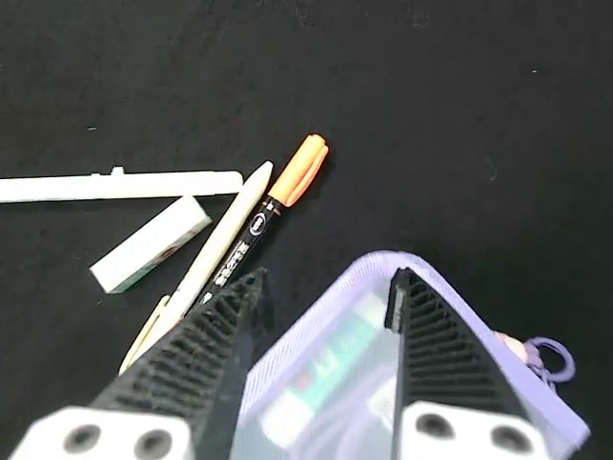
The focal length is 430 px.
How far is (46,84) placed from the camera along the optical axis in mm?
251

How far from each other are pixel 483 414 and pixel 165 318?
0.170 meters

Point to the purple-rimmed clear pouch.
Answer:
(378,260)

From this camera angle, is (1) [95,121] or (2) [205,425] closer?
(2) [205,425]

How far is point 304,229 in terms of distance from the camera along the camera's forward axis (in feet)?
0.752

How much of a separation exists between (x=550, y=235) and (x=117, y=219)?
22.7 cm

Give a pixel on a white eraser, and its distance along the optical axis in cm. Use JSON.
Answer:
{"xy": [149, 244], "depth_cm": 21.8}

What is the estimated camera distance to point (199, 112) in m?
0.242

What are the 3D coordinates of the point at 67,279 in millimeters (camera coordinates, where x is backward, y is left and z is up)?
(-232, 125, -28)

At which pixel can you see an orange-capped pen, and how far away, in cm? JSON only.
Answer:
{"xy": [263, 216], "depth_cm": 22.5}

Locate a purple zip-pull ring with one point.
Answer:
(548,362)

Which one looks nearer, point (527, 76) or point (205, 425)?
point (205, 425)

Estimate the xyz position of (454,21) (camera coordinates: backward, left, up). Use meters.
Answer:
(-0.243, -0.085, 0.114)

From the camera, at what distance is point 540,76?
0.236 m

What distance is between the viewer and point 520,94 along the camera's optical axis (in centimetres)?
23.5

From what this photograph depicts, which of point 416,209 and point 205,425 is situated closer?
point 205,425

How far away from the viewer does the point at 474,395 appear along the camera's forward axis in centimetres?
8.6

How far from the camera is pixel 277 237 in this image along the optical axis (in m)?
0.229

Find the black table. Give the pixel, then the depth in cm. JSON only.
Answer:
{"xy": [431, 115], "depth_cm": 23.7}

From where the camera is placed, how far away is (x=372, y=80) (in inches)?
9.43

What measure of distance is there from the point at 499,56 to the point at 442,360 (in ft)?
0.671

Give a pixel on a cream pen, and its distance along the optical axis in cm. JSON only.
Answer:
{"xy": [215, 249], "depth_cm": 22.1}

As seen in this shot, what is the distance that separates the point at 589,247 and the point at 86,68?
0.290 meters
